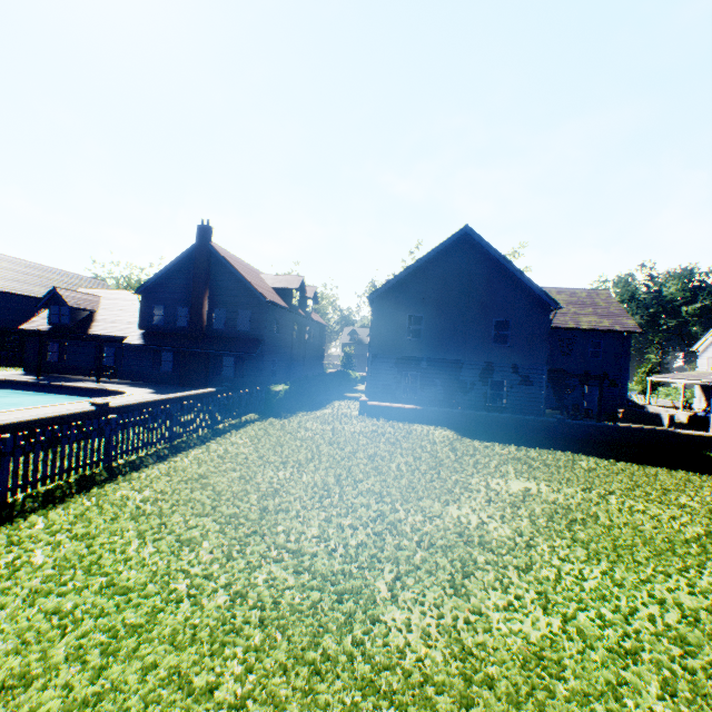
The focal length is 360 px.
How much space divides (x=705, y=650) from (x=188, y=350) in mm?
28114

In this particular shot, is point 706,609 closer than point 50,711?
No

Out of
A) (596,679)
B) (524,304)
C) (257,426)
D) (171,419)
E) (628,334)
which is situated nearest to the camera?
(596,679)

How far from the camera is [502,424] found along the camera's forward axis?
60.0 feet

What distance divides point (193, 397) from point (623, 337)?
32.1 meters

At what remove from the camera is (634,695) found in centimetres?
371

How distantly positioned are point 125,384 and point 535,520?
27.1m

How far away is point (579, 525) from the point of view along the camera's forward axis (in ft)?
25.2

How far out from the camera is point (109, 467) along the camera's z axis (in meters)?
8.87

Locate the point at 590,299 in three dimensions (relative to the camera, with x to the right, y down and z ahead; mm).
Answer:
(21482, -5154, 32656)

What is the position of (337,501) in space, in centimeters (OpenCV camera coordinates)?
(-41, 328, 804)

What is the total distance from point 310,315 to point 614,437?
97.1ft

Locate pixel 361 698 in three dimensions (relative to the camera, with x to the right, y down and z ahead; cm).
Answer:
(5, 328, 341)

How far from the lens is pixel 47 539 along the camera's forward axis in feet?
18.5

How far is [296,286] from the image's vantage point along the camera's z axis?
32594mm

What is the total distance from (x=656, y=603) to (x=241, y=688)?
19.2 feet

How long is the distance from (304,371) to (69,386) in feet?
64.9

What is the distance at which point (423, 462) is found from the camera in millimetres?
11430

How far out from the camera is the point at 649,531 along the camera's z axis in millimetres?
7660

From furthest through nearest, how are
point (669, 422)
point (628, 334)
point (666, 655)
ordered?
point (628, 334) > point (669, 422) > point (666, 655)

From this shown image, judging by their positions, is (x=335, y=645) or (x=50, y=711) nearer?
(x=50, y=711)

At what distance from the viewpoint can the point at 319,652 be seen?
3918 millimetres

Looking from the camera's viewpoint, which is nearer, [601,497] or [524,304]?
[601,497]
